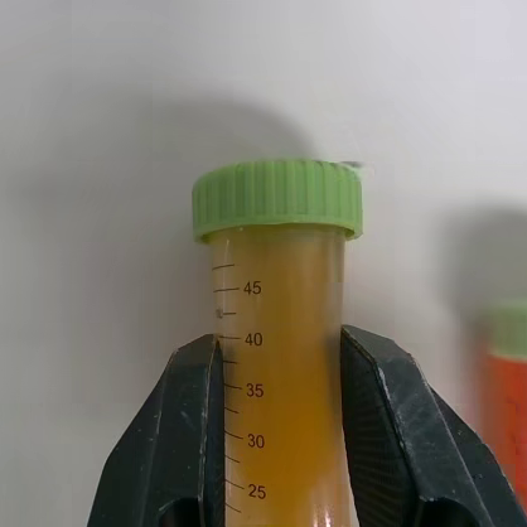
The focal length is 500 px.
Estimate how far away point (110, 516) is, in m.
0.06
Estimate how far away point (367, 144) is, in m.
0.11
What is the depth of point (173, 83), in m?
0.11
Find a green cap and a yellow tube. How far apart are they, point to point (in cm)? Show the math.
Green cap: at (271, 192), depth ≈ 8.4 cm
Yellow tube: at (276, 274), depth ≈ 8.8 cm
Gap in the image plane ≈ 1.4 cm
Depth gap = 8.8 - 8.4 = 0.4 cm
Distance = √(gap in the image plane² + depth gap²) = √(1.4² + 0.4²) = 1.5 cm
